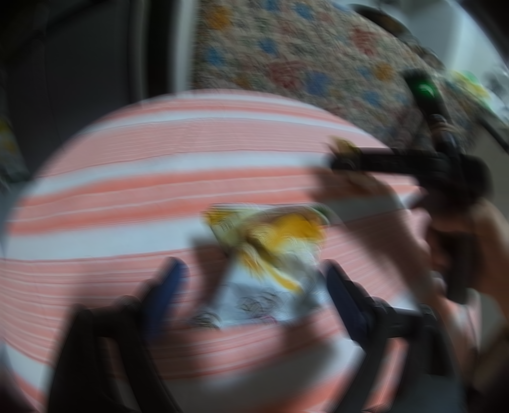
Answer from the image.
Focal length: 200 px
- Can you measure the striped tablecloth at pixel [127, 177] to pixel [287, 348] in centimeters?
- 19.1 centimeters
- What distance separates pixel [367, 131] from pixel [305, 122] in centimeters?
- 62.7 centimeters
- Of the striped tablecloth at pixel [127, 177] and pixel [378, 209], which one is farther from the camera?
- Pixel [378, 209]
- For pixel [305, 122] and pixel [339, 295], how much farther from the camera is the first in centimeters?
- 21.3 centimeters
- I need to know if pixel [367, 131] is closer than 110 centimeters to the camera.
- Yes
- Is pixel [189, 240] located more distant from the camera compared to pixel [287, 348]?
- Yes
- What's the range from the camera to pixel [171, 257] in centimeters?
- 12.1 centimeters
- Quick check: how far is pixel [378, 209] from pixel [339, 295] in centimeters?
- 15.0 centimeters
